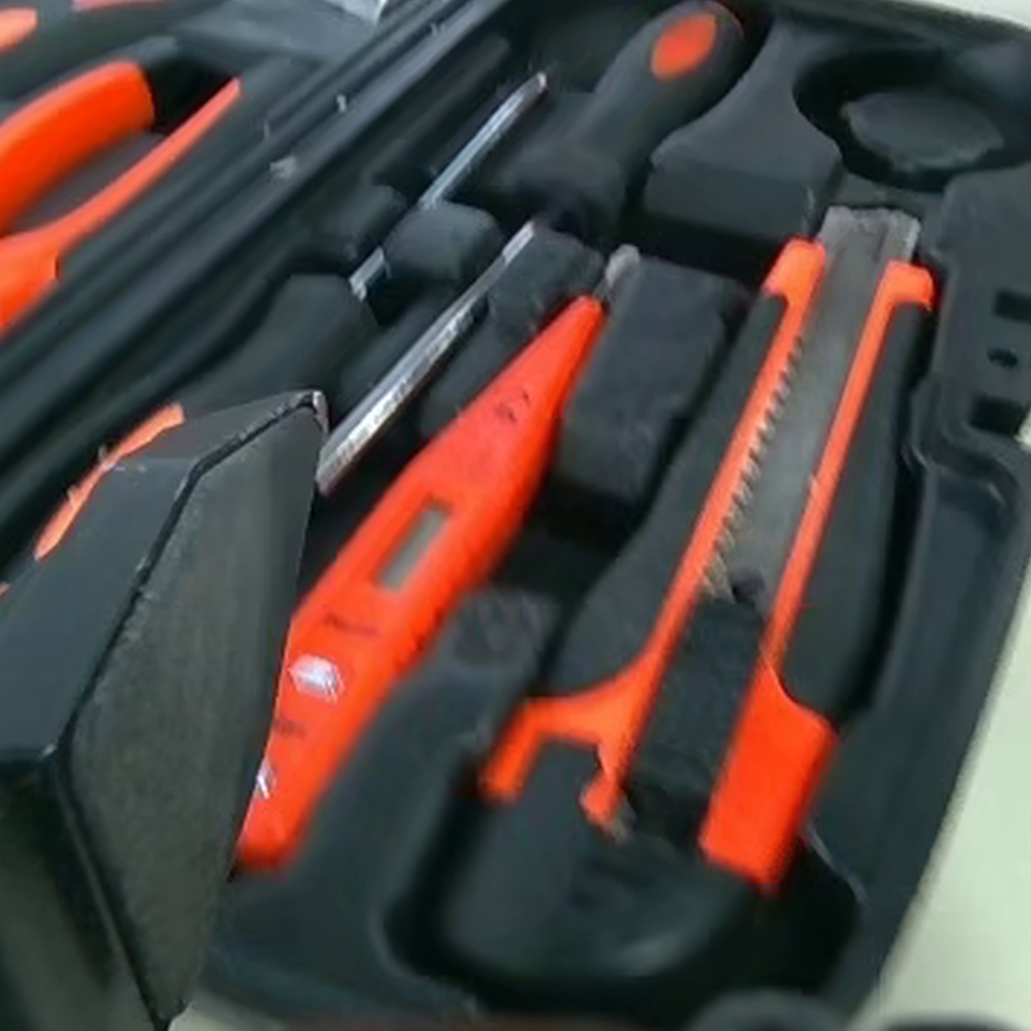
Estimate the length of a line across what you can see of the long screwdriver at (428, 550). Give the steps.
Physical size ≈ 1.9 cm
Endpoints: (373, 511), (477, 585)
Size in pixels = √((477 - 373)² + (585 - 511)²) = 128 px
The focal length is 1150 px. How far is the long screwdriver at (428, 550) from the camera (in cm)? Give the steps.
Depth = focal length × physical size / size in pixels = 1150 × 1.9 / 128 = 17.1 cm
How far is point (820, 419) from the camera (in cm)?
18.4
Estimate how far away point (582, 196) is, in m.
0.231
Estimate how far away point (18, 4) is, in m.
0.290
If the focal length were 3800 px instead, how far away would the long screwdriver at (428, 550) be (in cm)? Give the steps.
Depth = focal length × physical size / size in pixels = 3800 × 1.9 / 128 = 56.4 cm
